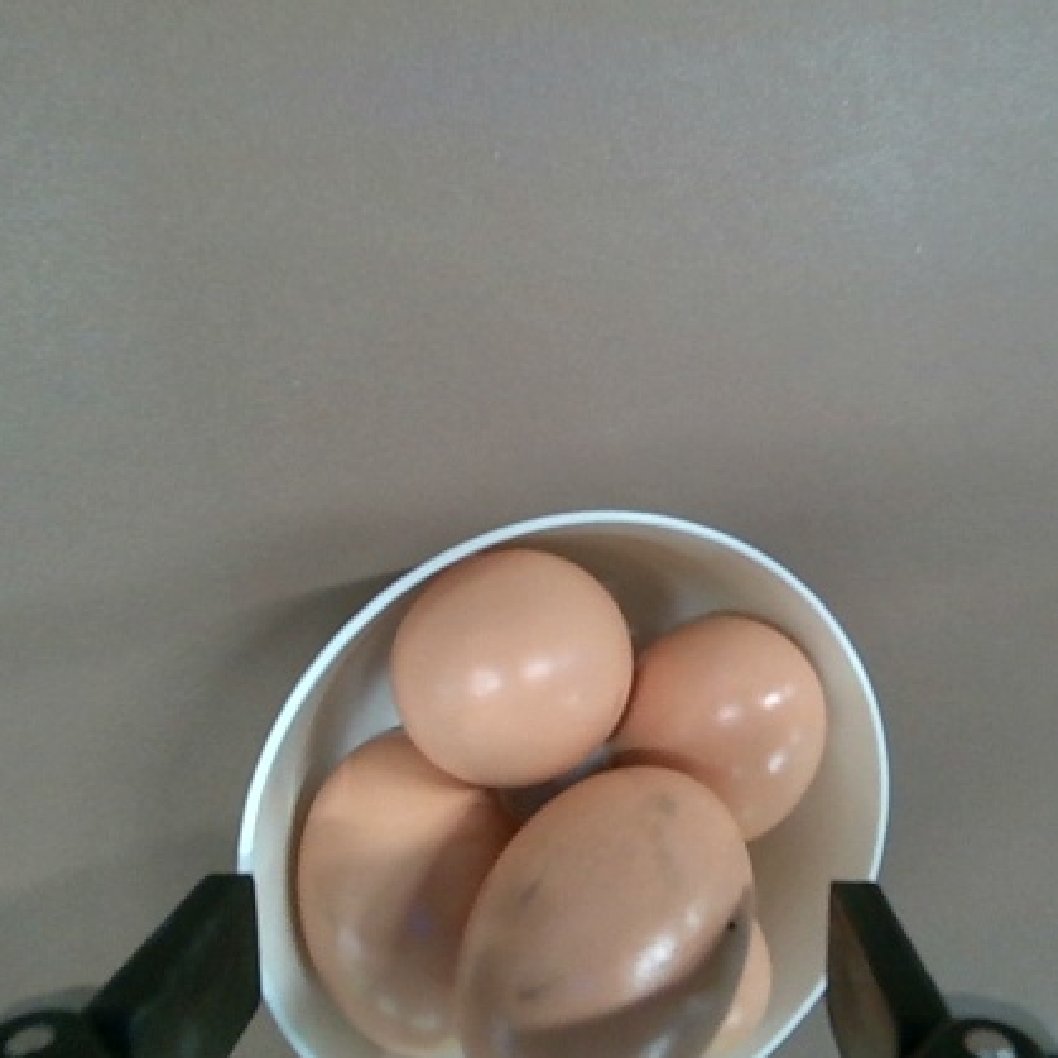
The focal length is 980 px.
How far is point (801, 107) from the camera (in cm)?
21.6
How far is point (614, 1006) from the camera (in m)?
0.14
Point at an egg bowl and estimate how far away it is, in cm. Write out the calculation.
Position in the image: (672, 569)
Endpoints: (241, 829), (885, 829)
Size in pixels = 885 - 241 = 644 px
Actual size ≈ 11.9 cm
Depth = focal length × actual size / size in pixels = 980 × 11.9 / 644 = 18.1 cm
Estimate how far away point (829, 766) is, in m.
0.20
